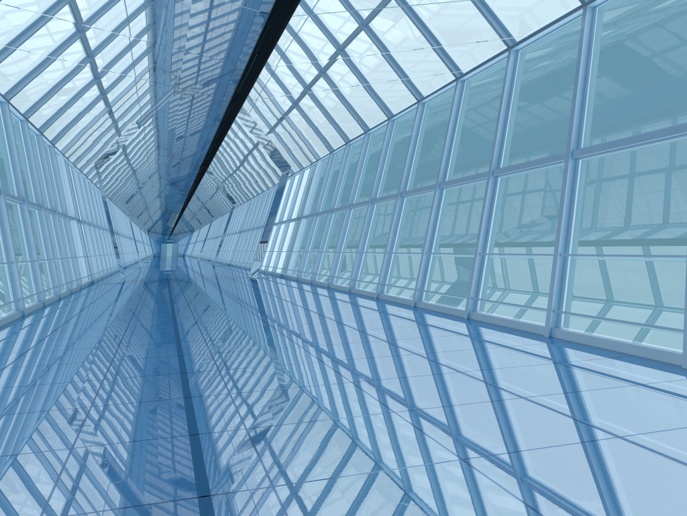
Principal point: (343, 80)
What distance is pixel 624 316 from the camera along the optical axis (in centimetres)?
4135

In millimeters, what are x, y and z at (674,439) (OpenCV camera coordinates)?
(1894, 2046, 3249)

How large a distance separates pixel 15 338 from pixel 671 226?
48883mm

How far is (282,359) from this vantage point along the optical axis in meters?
5.79

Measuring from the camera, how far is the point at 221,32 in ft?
22.9

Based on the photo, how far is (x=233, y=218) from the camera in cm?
4042

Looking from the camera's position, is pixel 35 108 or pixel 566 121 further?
pixel 566 121

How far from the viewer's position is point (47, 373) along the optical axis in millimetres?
5364

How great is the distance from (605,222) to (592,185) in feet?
9.21

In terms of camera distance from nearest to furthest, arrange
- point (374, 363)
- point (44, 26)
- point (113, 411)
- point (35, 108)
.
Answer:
point (113, 411), point (374, 363), point (44, 26), point (35, 108)

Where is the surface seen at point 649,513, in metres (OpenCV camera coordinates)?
(1.28, 1.80, 2.37)

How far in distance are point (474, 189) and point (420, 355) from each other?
106 ft

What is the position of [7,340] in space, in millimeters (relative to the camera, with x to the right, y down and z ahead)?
(-4409, 3405, 7443)

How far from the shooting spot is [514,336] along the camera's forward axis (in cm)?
689

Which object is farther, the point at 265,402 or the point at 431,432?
the point at 265,402

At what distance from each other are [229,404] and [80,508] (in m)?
1.73

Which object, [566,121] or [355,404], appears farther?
[566,121]

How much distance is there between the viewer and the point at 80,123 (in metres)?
14.2

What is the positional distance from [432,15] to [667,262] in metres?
46.2

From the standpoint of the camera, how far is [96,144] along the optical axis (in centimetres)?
1685

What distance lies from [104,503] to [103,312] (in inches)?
357

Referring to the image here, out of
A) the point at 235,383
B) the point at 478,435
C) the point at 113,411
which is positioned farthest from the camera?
the point at 235,383

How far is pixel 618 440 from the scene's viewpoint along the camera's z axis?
3244 mm
